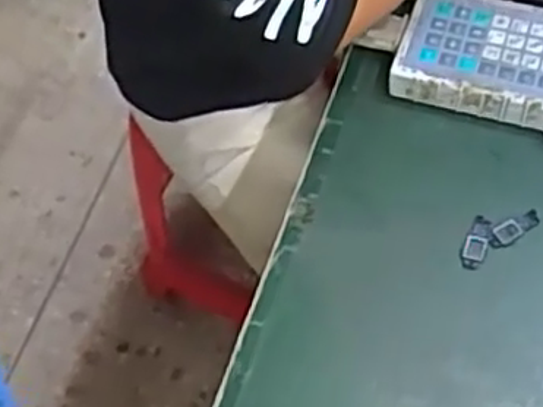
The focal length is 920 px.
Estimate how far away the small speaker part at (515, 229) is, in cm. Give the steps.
Edge pixels: (490, 241), (539, 218)
True size ≈ 3.7 cm
Apparent size = √((539 − 490)² + (241 − 218)²) = 54 px
Distance from the camera = focal length × true size / apparent size = 920 × 3.7 / 54 = 63.0 cm
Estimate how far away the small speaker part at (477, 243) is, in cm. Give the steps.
Edge pixels: (487, 220), (466, 269)
True size ≈ 3.6 cm
Apparent size = √((487 − 466)² + (269 − 220)²) = 53 px
Distance from the camera = focal length × true size / apparent size = 920 × 3.6 / 53 = 62.5 cm
